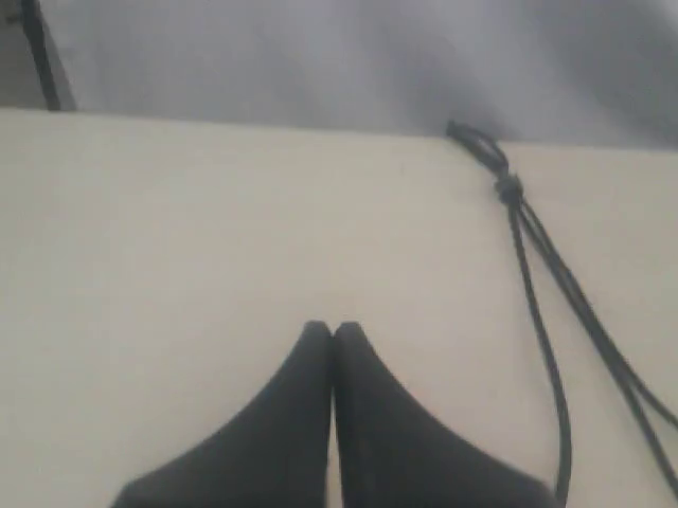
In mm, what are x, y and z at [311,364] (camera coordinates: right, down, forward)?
(-4, 24, 92)

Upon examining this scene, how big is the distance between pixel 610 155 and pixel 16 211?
2.323 ft

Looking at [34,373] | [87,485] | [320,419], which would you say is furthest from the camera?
[34,373]

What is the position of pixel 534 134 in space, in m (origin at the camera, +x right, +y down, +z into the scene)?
(0.379, -0.184, 1.007)

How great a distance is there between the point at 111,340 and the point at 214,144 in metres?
0.293

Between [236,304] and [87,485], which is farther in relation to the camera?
[236,304]

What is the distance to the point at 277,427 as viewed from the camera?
0.072 meters

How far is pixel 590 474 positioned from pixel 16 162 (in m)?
0.586

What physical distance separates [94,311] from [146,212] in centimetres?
12.8

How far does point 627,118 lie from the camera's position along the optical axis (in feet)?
3.075

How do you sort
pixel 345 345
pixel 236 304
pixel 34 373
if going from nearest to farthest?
1. pixel 345 345
2. pixel 34 373
3. pixel 236 304

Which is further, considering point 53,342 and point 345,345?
point 53,342

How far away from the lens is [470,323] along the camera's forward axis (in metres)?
0.443

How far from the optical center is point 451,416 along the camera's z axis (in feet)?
1.220

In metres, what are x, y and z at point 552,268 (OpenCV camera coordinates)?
(0.208, 0.036, 0.505)

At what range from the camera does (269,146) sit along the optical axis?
2.061 ft

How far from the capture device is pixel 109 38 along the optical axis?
863 mm

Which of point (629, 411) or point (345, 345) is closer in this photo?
point (345, 345)

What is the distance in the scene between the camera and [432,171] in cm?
62.7

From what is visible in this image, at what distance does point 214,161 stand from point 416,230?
240mm

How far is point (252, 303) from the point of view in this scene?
43.2 centimetres

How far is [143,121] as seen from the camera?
641 millimetres

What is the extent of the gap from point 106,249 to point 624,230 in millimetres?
529
